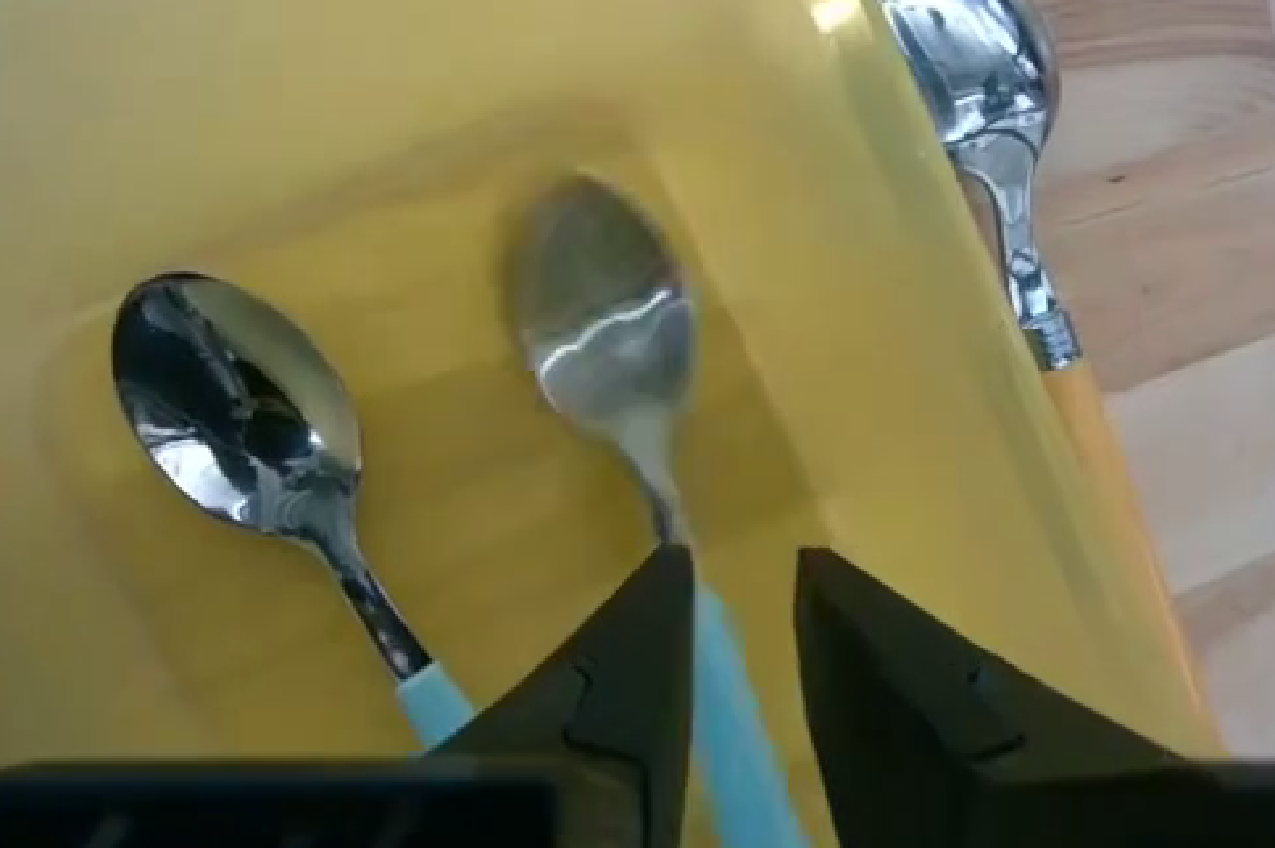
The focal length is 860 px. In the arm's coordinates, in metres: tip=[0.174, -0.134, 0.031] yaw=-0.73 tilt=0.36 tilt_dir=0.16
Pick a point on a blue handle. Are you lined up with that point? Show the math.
Blue handle: at (715, 662)
Going straight down, the gripper lands at: (675, 525)
Error right in the picture ≈ 0.002 m
Error up in the picture ≈ -0.019 m
Picture right, in the arm's axes = (cos(yaw), sin(yaw)) = (cos(-0.73), sin(-0.73)) = (0.745, -0.667)
Picture up, in the arm's axes = (-sin(yaw), cos(yaw)) = (0.667, 0.745)
Move = error right × picture right + error up × picture up = 0.002 × (0.745, -0.667) + (-0.019) × (0.667, 0.745) = (-0.011, -0.015) m
Target = tip + move = (0.174, -0.134) + (-0.011, -0.015) = (0.163, -0.149) m
Length of the move = √((-0.011)² + (-0.015)²) = 0.019 m
Lined up (within 0.02 m)? 0.019 < 0.02, so yes
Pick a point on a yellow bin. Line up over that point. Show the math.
Yellow bin: at (133, 109)
Going straight down, the gripper lands at: (675, 525)
Error right in the picture ≈ -0.085 m
Error up in the picture ≈ 0.068 m
Picture right, in the arm's axes = (cos(yaw), sin(yaw)) = (cos(-0.73), sin(-0.73)) = (0.745, -0.667)
Picture up, in the arm's axes = (-sin(yaw), cos(yaw)) = (0.667, 0.745)
Move = error right × picture right + error up × picture up = -0.085 × (0.745, -0.667) + 0.068 × (0.667, 0.745) = (-0.018, 0.107) m
Target = tip + move = (0.174, -0.134) + (-0.018, 0.107) = (0.156, -0.027) m
Length of the move = √((-0.018)² + 0.107²) = 0.109 m
Lined up to begin with (within 0.02 m)? 0.109 ≥ 0.02, so no
